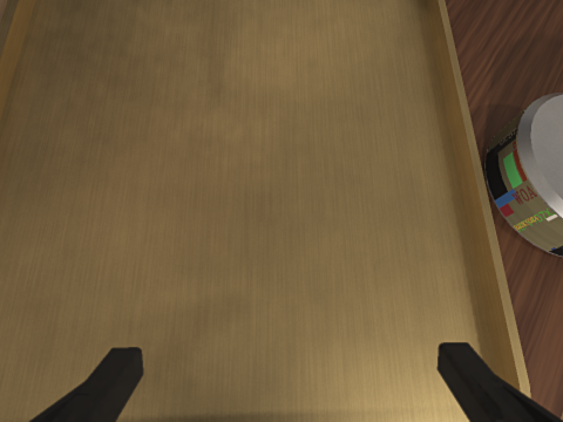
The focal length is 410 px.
> Camera-wise, the surface at (494,102) or the surface at (81,237), which is closer?
(A) the surface at (81,237) (B) the surface at (494,102)
A
> How far does the camera sit from the tray at pixel (215,216)?
(A) 99 millimetres (B) 27 millimetres (C) 190 millimetres (D) 51 millimetres
C
> Guess how far the surface at (0,242) is from the lens.
(A) 172 millimetres (B) 59 millimetres (C) 100 millimetres
A
> Please compute the straight-line distance between the surface at (494,102) and the tray at pixel (215,216).
(A) 317 millimetres (B) 184 millimetres (C) 544 millimetres
B
> More than 200 millimetres between the camera and the surface at (226,356)?
(A) Yes (B) No
B
